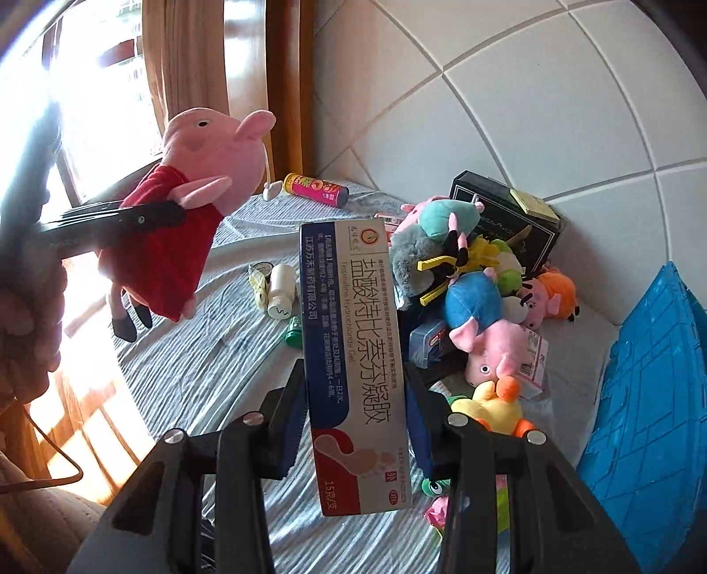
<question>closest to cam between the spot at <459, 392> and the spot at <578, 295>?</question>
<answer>spot at <459, 392></answer>
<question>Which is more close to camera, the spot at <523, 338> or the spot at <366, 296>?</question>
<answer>spot at <366, 296></answer>
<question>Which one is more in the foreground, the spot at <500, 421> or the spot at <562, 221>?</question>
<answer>spot at <500, 421></answer>
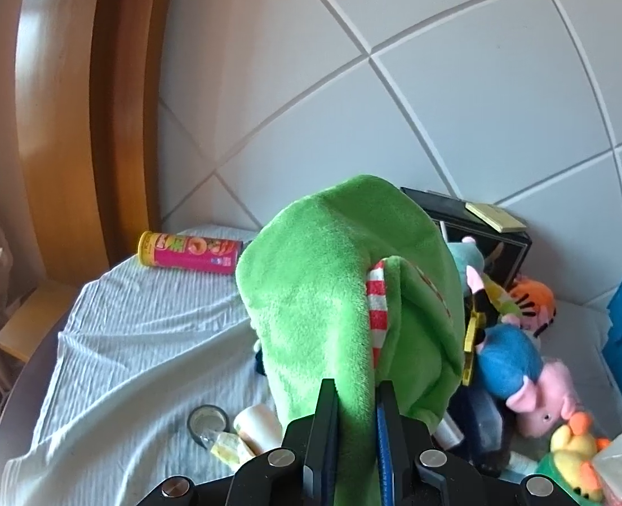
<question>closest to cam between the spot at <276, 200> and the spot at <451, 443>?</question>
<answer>spot at <451, 443></answer>
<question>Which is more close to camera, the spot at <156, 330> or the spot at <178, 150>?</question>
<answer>spot at <156, 330></answer>
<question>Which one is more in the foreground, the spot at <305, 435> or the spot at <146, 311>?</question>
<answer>spot at <305, 435></answer>
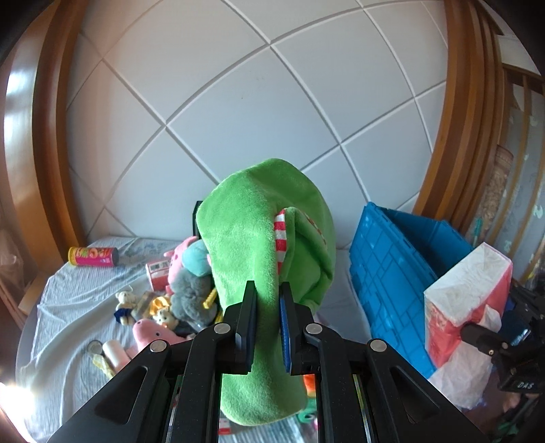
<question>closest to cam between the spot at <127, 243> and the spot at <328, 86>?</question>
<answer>spot at <328, 86></answer>
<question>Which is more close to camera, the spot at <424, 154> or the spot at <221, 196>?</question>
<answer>spot at <221, 196></answer>
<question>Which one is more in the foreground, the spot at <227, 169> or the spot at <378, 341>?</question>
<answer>spot at <378, 341></answer>
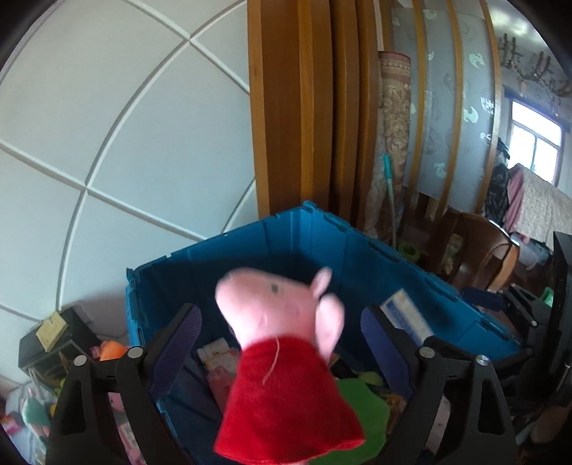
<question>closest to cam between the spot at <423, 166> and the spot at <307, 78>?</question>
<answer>spot at <307, 78></answer>
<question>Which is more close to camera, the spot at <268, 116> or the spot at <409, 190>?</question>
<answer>spot at <268, 116></answer>
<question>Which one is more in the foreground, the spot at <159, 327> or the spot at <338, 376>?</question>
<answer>spot at <159, 327></answer>
